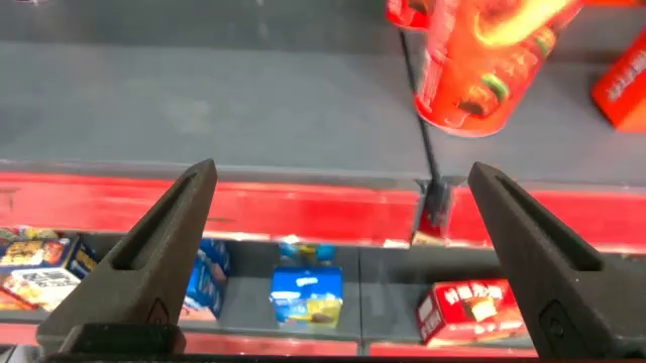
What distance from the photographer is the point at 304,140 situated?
0.21m

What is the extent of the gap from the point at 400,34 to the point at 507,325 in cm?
40.2

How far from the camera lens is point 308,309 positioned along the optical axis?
460 millimetres

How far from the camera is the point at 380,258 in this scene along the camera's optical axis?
60.3 cm

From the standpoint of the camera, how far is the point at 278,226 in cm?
20.3

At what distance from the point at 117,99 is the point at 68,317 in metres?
0.22

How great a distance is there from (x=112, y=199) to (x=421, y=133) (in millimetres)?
198

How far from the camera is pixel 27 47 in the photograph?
11.09 inches

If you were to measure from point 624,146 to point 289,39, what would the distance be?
0.850ft

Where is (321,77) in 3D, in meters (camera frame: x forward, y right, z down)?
(0.256, 0.001, -0.080)

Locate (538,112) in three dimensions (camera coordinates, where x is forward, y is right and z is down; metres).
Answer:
(0.231, 0.154, -0.048)

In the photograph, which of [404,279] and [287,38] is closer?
[287,38]

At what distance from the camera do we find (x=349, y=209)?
195 millimetres

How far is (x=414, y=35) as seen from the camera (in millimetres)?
298

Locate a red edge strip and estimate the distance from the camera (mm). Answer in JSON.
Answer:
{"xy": [303, 207], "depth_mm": 195}

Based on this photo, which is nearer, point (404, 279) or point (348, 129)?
point (348, 129)

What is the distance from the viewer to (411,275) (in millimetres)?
583

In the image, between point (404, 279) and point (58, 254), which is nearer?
point (58, 254)
